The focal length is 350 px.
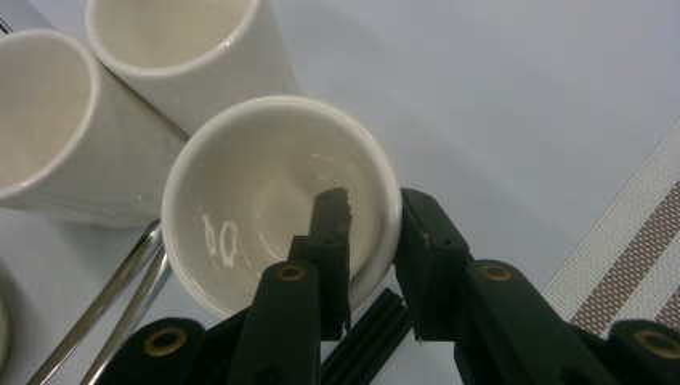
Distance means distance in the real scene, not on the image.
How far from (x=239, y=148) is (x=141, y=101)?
0.227 feet

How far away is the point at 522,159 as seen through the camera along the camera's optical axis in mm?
160

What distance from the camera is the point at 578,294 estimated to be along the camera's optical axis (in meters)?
0.143

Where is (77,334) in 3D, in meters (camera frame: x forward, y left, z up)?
(0.161, 0.122, -0.066)

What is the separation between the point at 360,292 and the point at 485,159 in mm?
106

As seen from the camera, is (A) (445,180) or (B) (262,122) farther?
(A) (445,180)

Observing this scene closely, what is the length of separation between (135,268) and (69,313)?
37mm

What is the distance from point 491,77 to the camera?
6.81 inches

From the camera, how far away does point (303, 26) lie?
0.193m

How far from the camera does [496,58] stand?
0.175m

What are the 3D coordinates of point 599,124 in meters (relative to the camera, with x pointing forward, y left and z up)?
(0.161, -0.121, 0.032)

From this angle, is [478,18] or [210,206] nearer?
[210,206]

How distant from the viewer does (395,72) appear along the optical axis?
0.589 ft

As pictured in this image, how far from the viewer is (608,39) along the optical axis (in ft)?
0.562

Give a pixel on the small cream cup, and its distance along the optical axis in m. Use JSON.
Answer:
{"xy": [276, 199], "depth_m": 0.118}

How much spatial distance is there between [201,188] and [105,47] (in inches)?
2.75

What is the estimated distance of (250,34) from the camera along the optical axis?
0.380 feet

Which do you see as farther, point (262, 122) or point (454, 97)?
point (454, 97)
